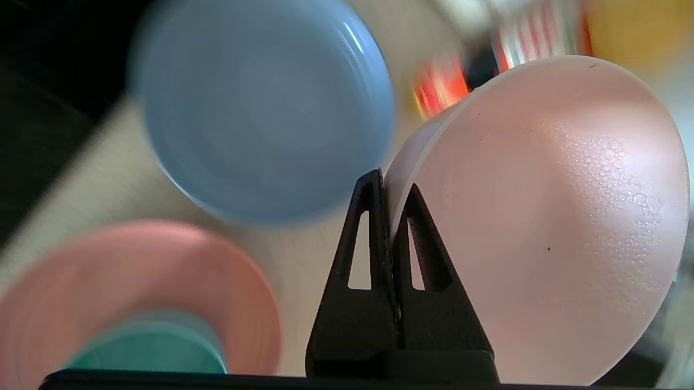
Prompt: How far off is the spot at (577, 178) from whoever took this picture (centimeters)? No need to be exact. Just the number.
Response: 16

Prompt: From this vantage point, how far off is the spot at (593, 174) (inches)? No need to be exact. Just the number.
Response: 6

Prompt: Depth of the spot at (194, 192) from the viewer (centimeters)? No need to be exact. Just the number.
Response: 26

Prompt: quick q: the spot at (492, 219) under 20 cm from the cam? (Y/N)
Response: Y

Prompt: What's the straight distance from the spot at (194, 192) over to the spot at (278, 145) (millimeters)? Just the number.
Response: 77

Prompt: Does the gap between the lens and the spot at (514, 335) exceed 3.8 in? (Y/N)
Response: Y

